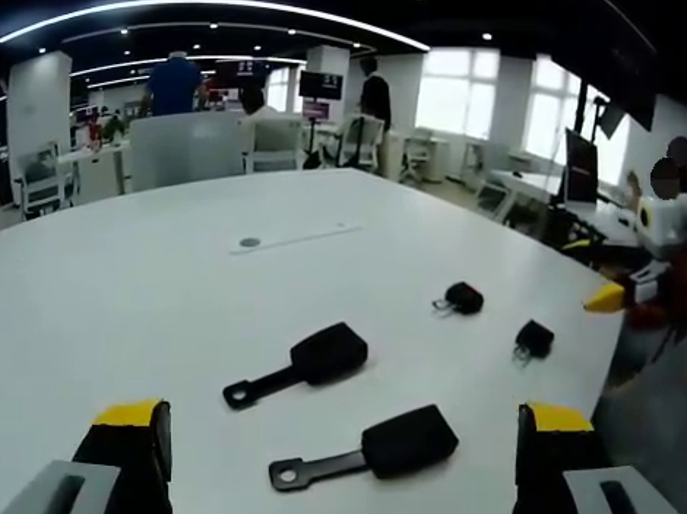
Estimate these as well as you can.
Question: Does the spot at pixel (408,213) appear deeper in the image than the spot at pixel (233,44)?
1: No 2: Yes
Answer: 1

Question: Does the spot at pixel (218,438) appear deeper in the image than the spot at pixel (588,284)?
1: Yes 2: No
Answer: 2

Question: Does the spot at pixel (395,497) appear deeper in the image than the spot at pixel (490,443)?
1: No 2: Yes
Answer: 1

